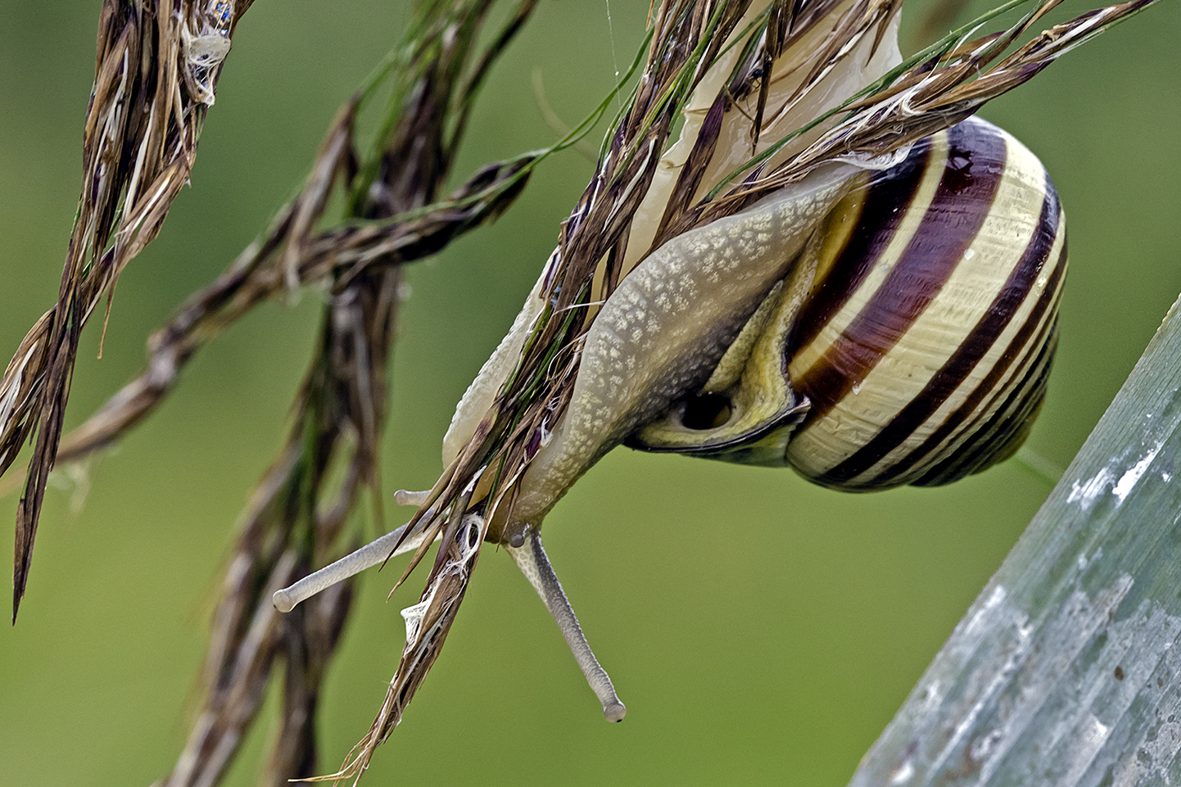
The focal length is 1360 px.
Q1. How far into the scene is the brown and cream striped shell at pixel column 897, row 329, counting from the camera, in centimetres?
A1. 6.1

